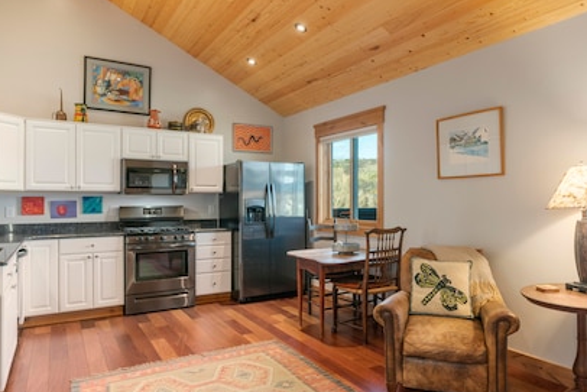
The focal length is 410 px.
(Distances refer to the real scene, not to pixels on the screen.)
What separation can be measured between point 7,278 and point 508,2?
12.9ft

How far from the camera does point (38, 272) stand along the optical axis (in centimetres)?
441

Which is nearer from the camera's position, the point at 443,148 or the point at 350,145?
the point at 443,148

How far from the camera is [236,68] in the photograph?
216 inches

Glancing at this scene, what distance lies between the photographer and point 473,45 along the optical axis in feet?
10.7

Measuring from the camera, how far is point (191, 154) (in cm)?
533

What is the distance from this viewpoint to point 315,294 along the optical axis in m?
5.17

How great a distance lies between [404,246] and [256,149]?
2.90 m

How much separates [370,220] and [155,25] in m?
3.66

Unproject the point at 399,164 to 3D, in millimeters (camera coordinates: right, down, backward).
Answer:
(1122, -329, -4176)

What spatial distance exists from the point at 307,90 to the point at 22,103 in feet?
10.6

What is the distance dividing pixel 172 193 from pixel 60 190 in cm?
117

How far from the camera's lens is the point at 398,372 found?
2510 mm

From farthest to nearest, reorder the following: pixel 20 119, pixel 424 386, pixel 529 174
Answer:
1. pixel 20 119
2. pixel 529 174
3. pixel 424 386

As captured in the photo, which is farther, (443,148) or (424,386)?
(443,148)

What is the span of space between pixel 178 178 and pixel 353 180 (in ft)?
7.12

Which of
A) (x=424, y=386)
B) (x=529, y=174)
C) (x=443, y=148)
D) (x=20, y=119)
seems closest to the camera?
(x=424, y=386)

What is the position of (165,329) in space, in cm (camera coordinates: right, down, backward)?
(-126, 134, -420)

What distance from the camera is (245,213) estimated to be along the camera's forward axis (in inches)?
202

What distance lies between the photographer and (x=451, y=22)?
3.15m

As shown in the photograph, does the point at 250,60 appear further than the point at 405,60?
Yes

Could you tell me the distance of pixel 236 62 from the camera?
532 centimetres

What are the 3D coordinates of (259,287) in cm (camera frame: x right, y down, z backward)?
(-41, 115, -520)
